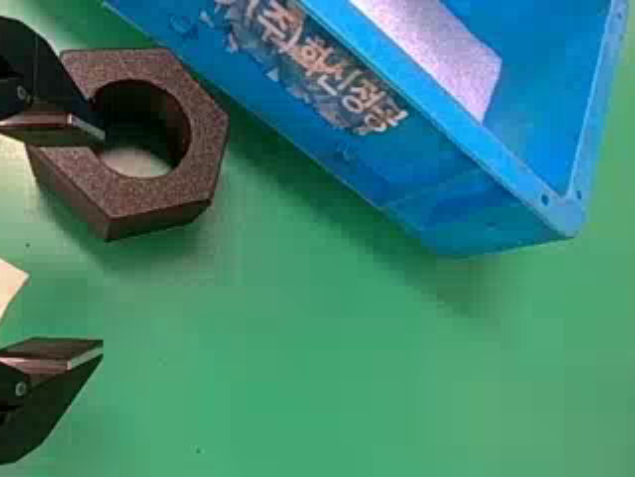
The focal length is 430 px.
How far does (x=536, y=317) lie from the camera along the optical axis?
0.387m

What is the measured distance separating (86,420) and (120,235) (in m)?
0.096

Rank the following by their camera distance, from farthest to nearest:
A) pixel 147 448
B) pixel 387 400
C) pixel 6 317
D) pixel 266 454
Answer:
pixel 387 400
pixel 266 454
pixel 147 448
pixel 6 317

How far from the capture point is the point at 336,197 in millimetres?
309

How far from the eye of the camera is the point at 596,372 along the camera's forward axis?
1.353 ft

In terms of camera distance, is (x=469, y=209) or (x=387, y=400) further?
(x=387, y=400)

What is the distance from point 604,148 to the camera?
49.1 cm

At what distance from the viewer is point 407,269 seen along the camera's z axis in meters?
0.328

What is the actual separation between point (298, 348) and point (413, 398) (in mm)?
98

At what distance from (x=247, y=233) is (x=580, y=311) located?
1.097ft

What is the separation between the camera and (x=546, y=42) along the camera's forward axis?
37.9 cm

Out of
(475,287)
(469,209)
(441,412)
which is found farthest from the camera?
(475,287)

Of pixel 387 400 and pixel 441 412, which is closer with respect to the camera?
pixel 387 400

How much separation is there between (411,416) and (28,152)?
28.4 centimetres

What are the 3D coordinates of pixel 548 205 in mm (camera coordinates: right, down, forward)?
(131, -19, 253)

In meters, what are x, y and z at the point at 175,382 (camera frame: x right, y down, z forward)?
(-0.080, 0.081, 0.234)

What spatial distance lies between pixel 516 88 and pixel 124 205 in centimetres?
33.4

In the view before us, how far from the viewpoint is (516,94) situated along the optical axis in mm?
368

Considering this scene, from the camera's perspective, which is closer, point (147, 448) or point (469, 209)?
point (147, 448)

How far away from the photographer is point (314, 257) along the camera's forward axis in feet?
0.958

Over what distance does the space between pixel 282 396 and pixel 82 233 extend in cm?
15.1

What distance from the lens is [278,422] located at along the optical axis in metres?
0.259

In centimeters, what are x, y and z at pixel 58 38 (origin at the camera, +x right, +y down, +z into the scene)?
(-15.3, -11.8, 24.2)
